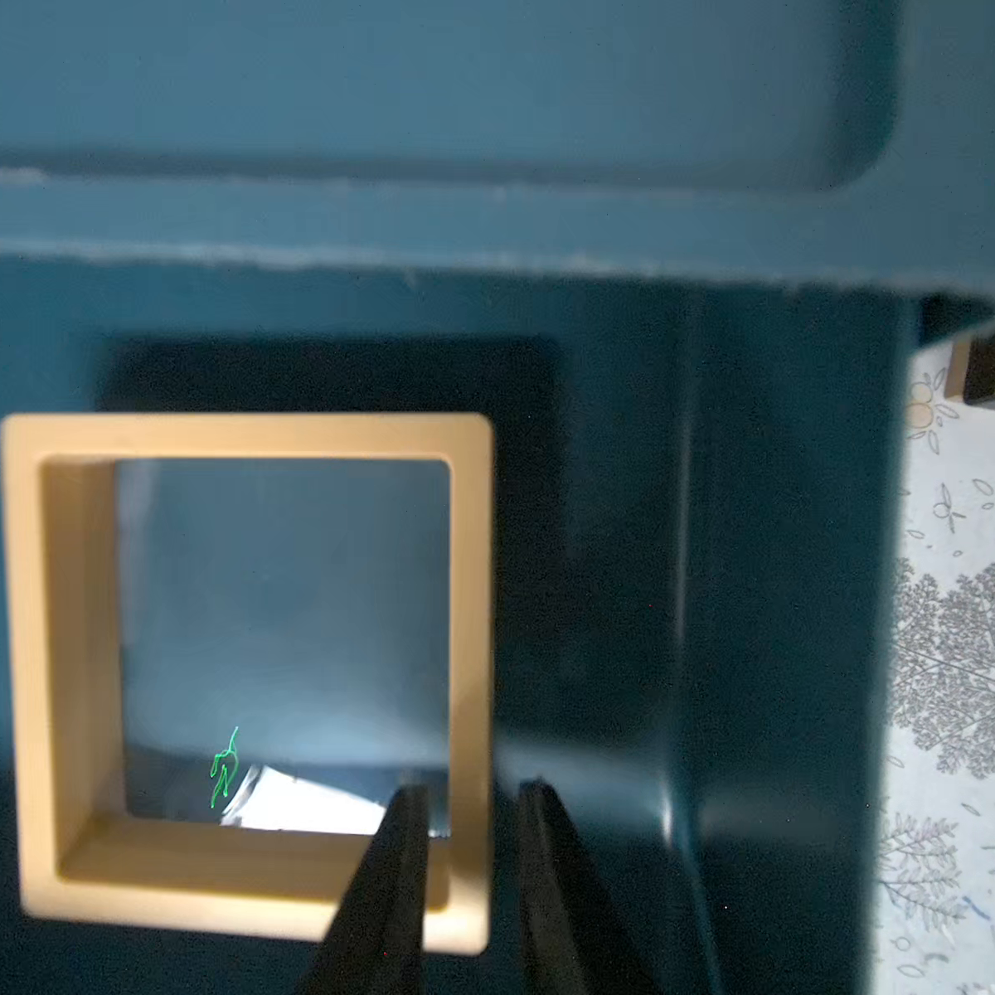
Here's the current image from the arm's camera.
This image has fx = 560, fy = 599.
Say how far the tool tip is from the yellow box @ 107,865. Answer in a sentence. The separation between the fingertips and the yellow box @ 107,865 measures 70 mm.
